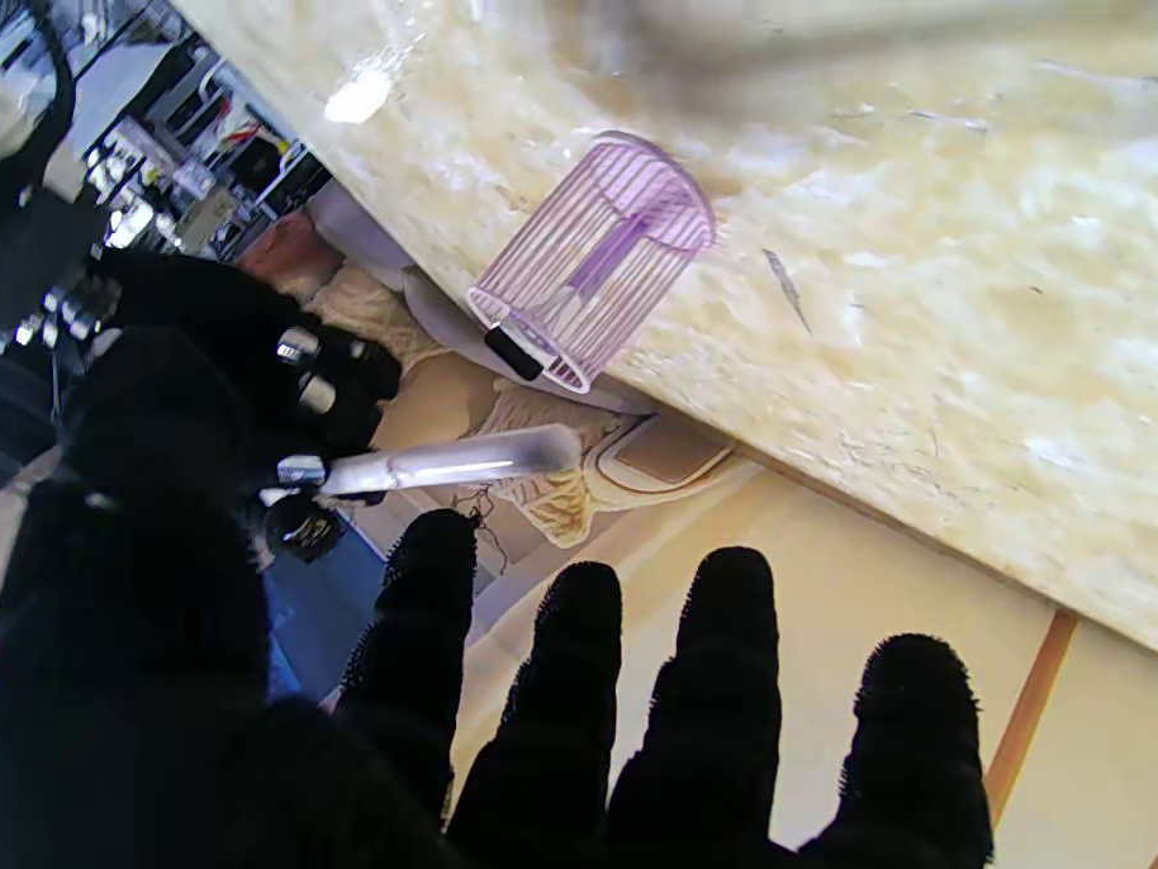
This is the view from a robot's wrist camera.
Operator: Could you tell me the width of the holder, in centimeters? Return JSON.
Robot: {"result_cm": 7.8}
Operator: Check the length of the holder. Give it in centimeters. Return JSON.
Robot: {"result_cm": 11.8}
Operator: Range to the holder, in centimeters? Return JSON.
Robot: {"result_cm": 34.4}
